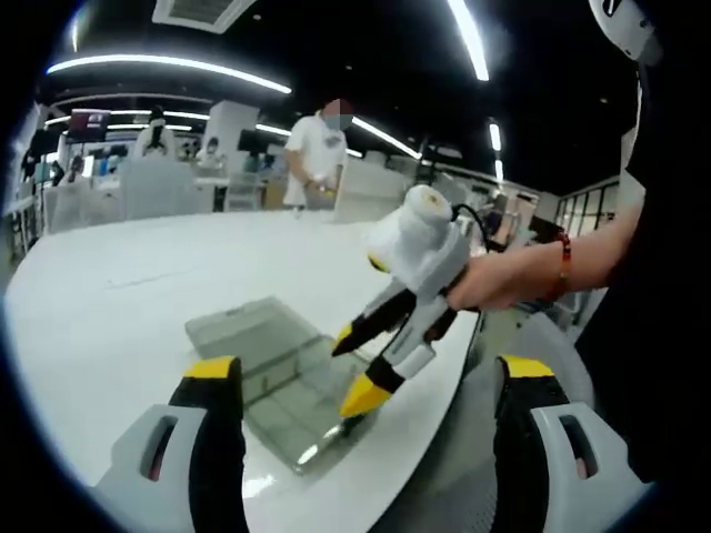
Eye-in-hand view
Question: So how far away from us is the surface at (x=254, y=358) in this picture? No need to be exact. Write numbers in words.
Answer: two hundred fifty-eight millimetres

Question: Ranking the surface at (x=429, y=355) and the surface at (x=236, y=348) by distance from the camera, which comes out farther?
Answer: the surface at (x=236, y=348)

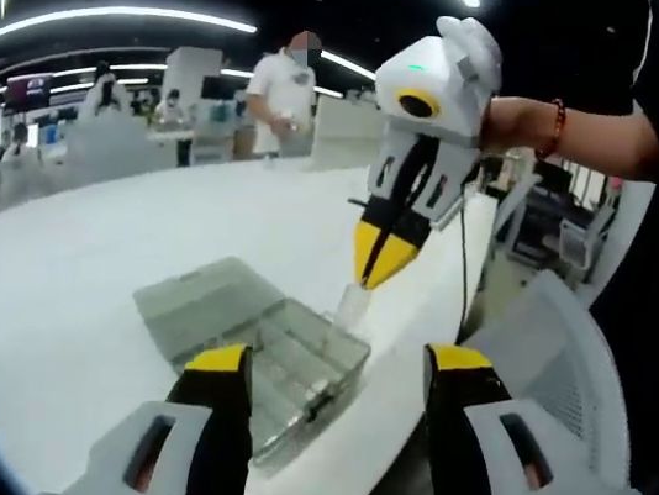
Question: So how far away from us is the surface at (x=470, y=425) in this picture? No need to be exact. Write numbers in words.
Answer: fifty-one millimetres

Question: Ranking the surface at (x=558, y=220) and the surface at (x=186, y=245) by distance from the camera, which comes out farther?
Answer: the surface at (x=558, y=220)

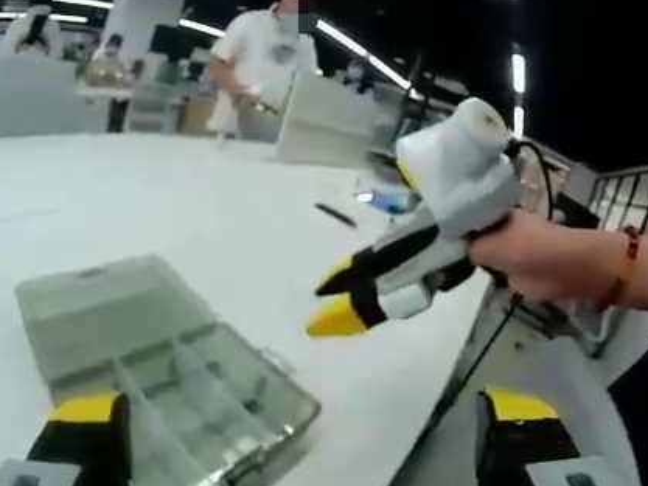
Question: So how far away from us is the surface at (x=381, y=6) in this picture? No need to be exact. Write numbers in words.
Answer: three thousand four hundred sixty-one millimetres

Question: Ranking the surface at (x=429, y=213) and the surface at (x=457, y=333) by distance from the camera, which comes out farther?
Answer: the surface at (x=457, y=333)

